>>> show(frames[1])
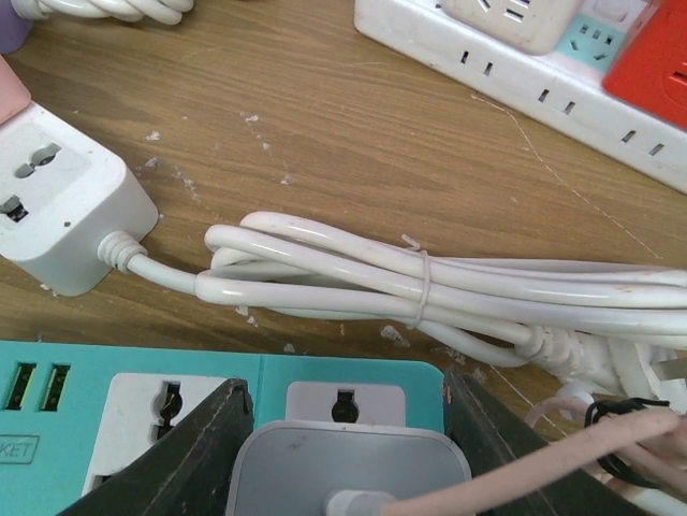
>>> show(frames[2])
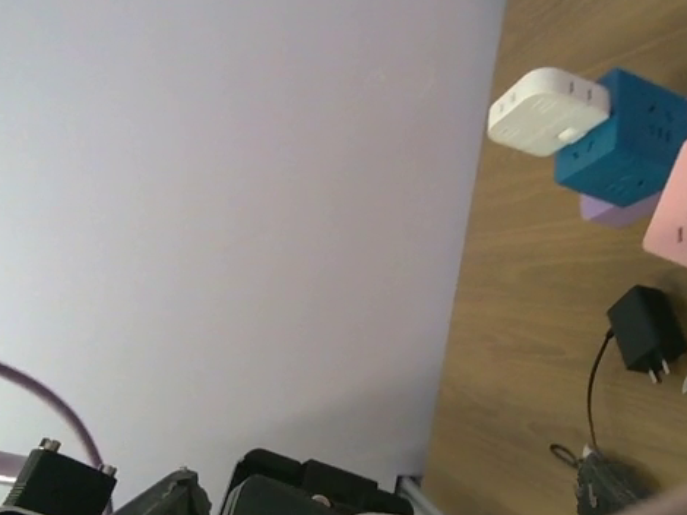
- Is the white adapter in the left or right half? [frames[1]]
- Left
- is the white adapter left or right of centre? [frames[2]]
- Right
